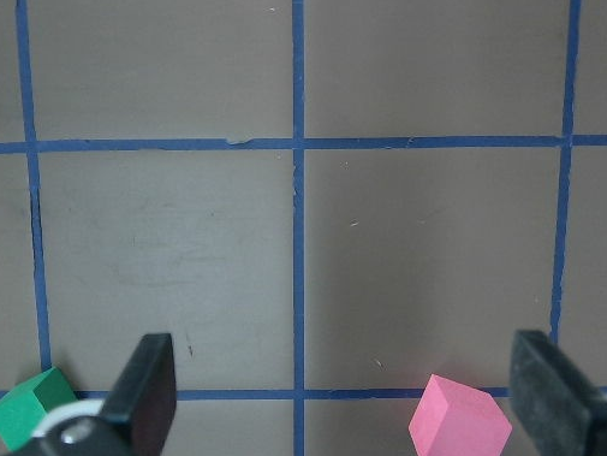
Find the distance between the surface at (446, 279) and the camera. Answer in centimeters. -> About 52 centimeters
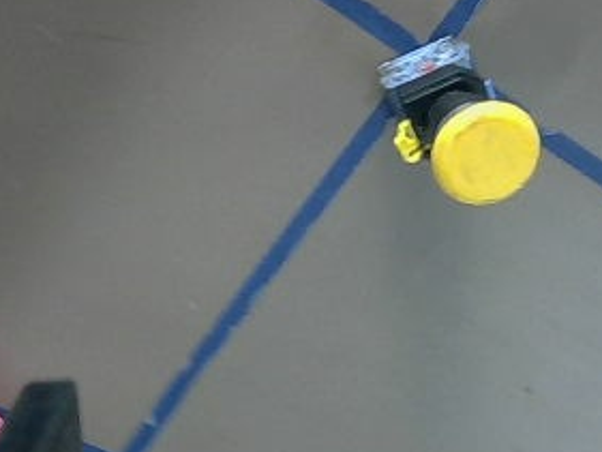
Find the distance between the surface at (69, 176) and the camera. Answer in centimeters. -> About 40 centimeters
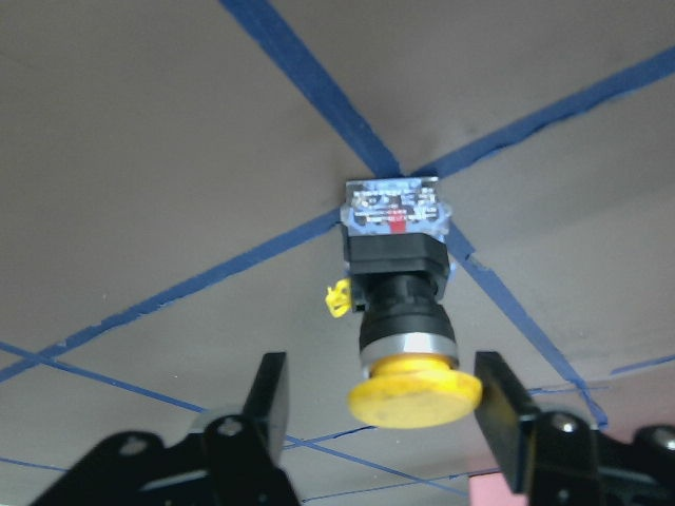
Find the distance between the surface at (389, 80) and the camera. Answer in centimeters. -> About 14 centimeters
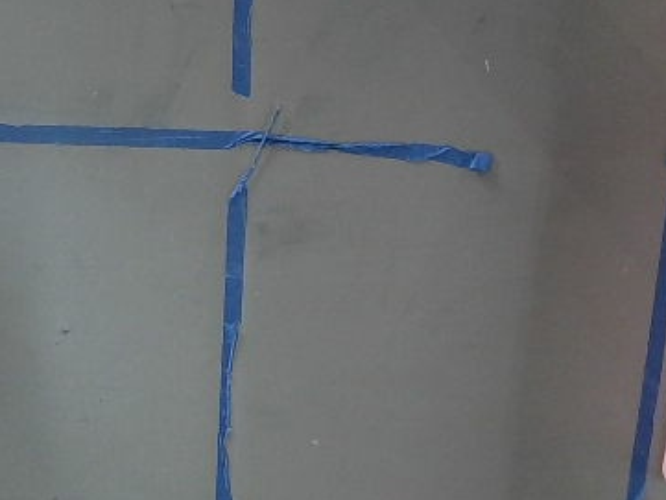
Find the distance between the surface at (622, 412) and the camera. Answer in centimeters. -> About 50 centimeters
